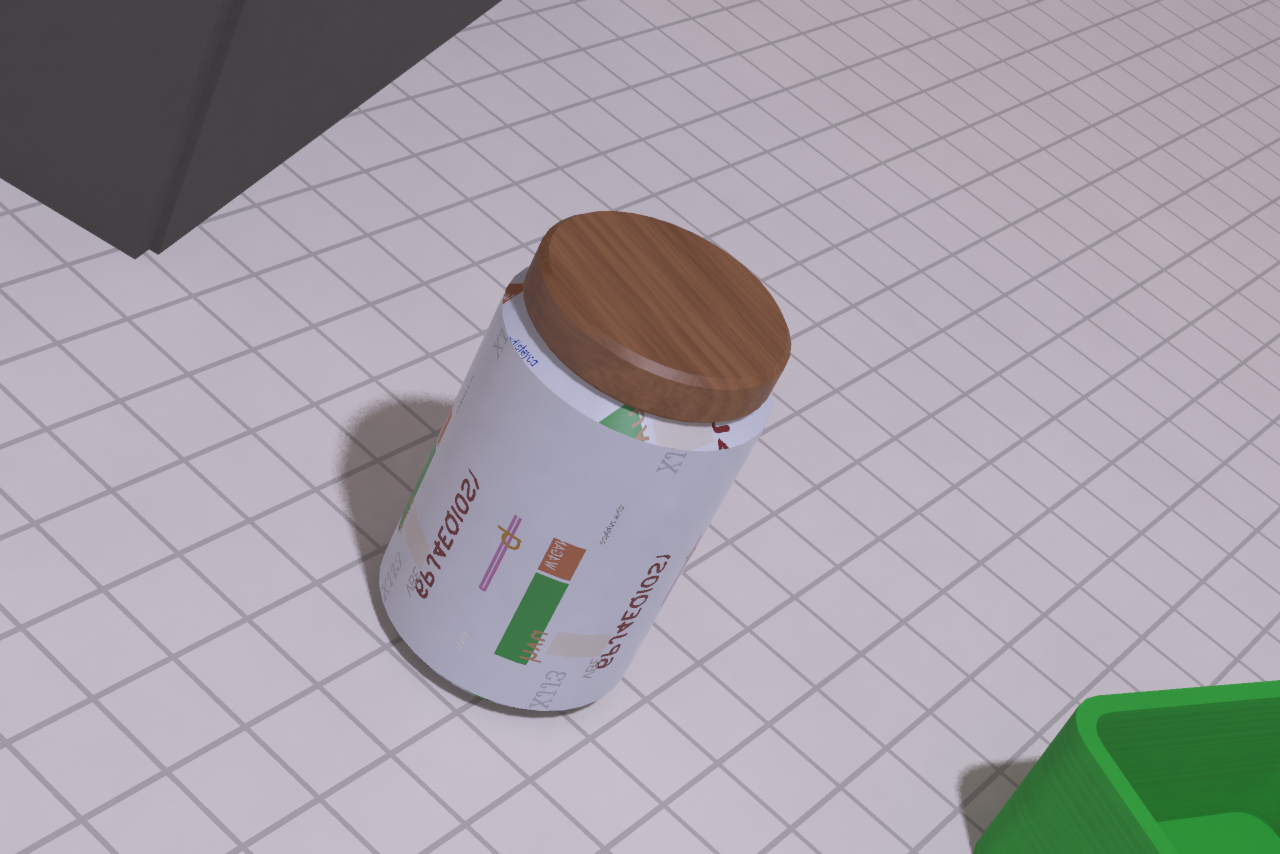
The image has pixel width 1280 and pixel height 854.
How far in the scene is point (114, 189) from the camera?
0.700 meters

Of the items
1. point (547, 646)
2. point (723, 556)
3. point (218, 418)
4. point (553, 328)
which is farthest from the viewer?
point (723, 556)

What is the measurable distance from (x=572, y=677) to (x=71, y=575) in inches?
5.37

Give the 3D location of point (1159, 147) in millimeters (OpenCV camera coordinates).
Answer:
(254, -137, 1103)

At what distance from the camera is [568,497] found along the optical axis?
0.572 meters

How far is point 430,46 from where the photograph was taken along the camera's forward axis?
2.885ft

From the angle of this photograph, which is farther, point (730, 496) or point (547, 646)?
point (730, 496)

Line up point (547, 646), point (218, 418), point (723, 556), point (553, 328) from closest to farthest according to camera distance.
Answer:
point (553, 328) < point (547, 646) < point (218, 418) < point (723, 556)

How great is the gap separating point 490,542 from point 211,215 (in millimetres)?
212

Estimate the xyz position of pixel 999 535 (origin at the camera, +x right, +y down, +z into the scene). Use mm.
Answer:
(126, 38, 787)

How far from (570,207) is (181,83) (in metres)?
0.201

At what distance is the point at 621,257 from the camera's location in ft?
1.910

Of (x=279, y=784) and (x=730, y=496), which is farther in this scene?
(x=730, y=496)

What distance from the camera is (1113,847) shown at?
0.604m

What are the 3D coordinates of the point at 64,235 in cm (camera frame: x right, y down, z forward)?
(-18.0, -6.0, 70.5)

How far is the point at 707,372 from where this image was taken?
0.557m

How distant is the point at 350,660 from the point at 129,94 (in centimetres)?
19.3

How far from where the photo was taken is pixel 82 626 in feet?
1.916

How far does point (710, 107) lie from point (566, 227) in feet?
1.230

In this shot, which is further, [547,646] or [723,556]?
[723,556]

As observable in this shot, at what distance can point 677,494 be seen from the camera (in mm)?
575

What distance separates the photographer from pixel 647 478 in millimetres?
568

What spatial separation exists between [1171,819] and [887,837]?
108 millimetres
